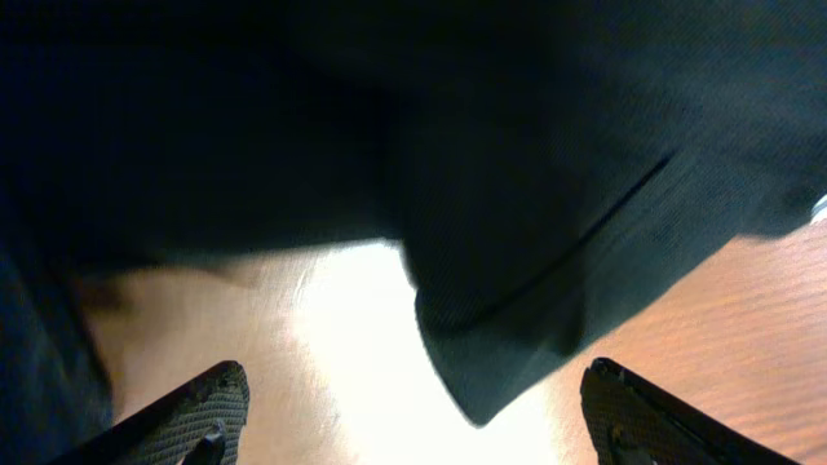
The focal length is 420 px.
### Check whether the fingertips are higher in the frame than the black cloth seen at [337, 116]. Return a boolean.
False

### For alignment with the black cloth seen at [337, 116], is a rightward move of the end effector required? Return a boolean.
False

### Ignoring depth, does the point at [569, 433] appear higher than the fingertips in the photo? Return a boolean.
False

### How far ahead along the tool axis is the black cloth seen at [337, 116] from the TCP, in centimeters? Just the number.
3.7

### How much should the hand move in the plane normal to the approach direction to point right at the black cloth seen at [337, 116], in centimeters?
1.9 left and 5.2 up

